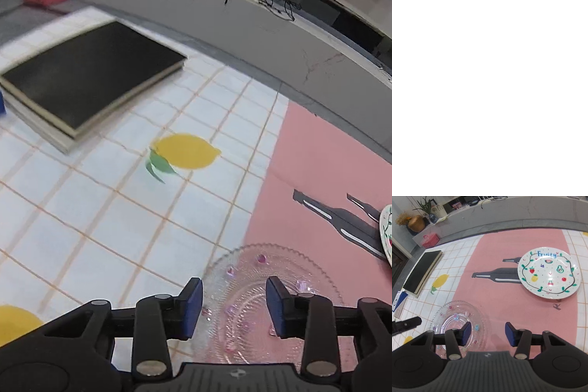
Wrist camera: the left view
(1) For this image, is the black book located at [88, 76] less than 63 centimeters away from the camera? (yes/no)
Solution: yes
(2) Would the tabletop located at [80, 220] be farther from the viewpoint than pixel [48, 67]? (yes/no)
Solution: no
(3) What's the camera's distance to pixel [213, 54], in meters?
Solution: 1.260 meters.
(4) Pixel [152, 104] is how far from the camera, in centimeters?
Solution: 32.0 centimeters or so.
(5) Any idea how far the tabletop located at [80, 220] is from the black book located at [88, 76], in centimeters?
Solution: roughly 16.3 centimeters
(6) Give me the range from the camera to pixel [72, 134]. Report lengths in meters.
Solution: Around 0.242 meters.
